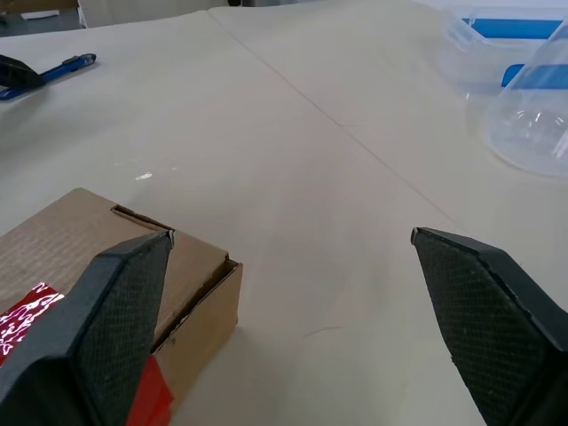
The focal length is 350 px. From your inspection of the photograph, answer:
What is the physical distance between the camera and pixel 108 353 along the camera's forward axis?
63 millimetres

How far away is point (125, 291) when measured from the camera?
70mm

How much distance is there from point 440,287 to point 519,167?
258 mm

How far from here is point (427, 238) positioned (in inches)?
3.69

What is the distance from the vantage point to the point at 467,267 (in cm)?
7.4

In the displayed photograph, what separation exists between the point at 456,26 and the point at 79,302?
427 millimetres

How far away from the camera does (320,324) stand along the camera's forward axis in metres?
0.177

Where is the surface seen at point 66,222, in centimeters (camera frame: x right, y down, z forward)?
(-9.0, 0.4, 14.7)

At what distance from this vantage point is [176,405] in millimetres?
139

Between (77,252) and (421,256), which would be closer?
(421,256)

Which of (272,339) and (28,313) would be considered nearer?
(28,313)

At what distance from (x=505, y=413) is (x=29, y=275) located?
5.76 inches

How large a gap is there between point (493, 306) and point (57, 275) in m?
0.135

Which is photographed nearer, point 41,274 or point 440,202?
point 41,274

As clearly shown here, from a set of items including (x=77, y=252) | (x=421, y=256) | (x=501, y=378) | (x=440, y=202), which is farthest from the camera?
(x=440, y=202)

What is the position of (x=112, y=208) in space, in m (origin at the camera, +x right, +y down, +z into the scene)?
(-0.073, -0.002, 0.152)

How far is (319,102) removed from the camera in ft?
1.193

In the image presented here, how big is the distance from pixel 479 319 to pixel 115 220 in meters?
0.135

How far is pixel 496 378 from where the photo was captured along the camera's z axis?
0.065 metres

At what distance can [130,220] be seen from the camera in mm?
146

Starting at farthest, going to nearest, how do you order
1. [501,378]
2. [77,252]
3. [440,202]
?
[440,202], [77,252], [501,378]

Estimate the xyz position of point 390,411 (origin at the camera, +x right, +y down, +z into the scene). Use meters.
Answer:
(0.047, 0.082, 0.143)
